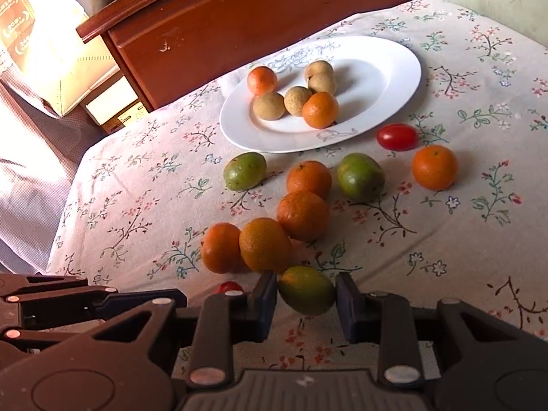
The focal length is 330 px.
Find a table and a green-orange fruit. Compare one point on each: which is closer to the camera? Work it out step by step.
Table: pixel (531, 214), depth ≈ 16.7 cm
Green-orange fruit: pixel (307, 289), depth ≈ 13.7 cm
Comparison: 13.7 < 16.7
Answer: green-orange fruit
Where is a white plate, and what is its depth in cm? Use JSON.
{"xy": [380, 81], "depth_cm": 29.4}
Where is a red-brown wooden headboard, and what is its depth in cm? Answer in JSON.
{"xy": [265, 5], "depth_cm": 38.5}
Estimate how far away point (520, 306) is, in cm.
14.0
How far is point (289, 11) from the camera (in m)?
0.399
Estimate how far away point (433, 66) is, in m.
0.285
